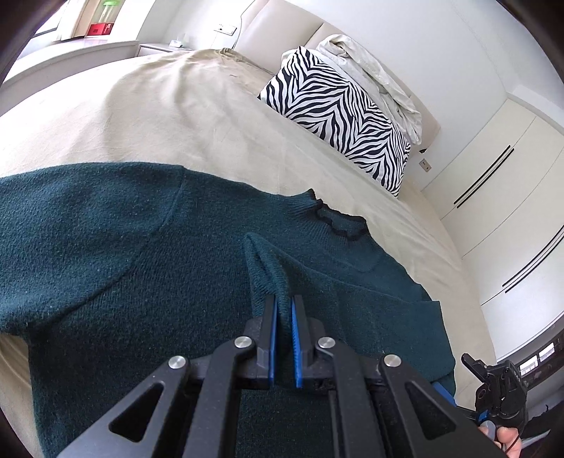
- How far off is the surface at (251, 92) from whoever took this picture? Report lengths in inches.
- 19.5 in, roughly.
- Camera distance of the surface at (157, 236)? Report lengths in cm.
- Its depth is about 11.8 cm.
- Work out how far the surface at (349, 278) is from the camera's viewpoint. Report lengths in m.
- Close to 0.217 m.
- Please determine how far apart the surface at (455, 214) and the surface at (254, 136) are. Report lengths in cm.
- Straight line: 205.5 cm.
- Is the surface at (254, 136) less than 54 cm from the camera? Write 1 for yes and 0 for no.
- 1
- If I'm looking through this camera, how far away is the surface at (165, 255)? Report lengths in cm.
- It's 11.6 cm away.
